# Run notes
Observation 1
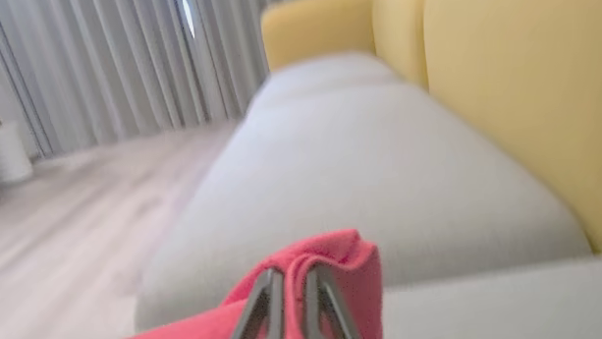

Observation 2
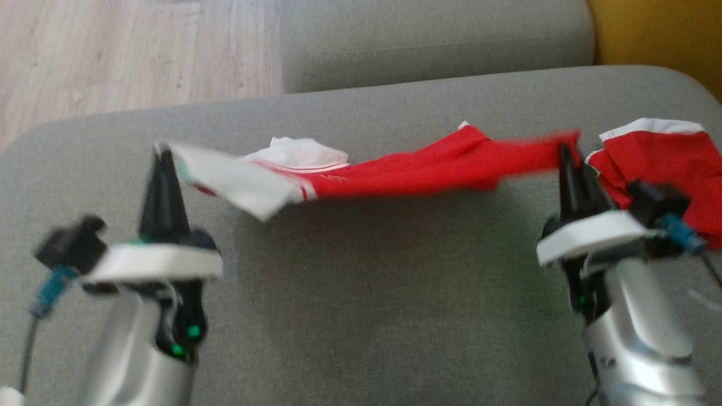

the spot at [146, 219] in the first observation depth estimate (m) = 1.9
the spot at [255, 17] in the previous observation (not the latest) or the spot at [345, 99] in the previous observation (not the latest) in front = spot at [345, 99] in the previous observation (not the latest)
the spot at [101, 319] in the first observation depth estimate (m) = 1.2
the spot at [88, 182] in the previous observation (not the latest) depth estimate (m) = 2.7
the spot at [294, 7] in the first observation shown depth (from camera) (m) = 2.8
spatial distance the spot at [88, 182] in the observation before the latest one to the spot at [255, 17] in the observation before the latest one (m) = 1.6
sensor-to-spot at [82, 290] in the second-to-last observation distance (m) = 1.4
